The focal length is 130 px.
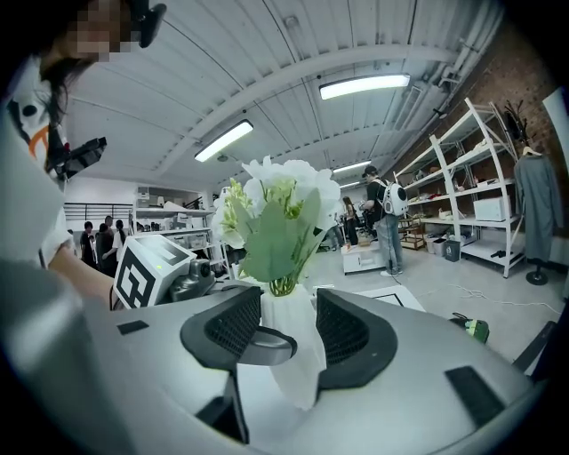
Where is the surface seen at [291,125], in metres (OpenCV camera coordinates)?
(0.089, -1.806, 2.196)

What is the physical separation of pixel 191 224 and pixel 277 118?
9.006 feet

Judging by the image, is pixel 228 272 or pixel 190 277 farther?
pixel 228 272

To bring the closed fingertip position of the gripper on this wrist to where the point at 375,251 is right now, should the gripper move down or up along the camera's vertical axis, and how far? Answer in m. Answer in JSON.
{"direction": "down", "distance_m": 0.427}

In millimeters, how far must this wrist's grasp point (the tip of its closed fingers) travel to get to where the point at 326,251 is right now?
4427

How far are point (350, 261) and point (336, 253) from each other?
5.314 ft

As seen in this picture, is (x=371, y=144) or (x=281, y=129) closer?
(x=281, y=129)

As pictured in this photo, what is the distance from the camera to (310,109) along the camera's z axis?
1846 millimetres

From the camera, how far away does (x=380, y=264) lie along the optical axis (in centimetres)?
197.2

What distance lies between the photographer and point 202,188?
3515mm

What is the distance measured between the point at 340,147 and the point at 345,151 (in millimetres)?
337

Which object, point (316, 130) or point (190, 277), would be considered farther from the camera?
point (316, 130)

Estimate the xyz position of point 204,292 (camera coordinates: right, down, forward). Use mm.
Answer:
(-97, 84, 136)

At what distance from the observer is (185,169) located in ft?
8.599

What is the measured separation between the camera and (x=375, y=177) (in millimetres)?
1724

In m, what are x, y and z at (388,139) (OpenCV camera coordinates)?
(2.736, -2.233, 2.739)

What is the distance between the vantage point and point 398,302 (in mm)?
282

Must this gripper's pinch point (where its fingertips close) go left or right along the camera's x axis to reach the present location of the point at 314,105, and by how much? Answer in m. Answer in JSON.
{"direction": "right", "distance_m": 0.458}

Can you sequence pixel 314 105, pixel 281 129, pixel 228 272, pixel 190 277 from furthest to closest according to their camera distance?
pixel 228 272, pixel 281 129, pixel 314 105, pixel 190 277

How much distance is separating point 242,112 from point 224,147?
962 millimetres

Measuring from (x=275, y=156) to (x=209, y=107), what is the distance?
2.032 metres

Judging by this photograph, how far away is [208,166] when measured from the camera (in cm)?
286.4

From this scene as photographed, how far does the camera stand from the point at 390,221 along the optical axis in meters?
1.604

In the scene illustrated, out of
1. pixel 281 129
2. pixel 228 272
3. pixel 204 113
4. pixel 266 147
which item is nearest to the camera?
pixel 204 113

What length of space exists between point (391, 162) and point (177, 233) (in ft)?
21.668

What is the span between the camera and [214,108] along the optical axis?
1.422 m

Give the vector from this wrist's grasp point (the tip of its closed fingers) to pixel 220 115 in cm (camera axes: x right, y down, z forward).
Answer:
(-89.3, -153.6, 135.1)
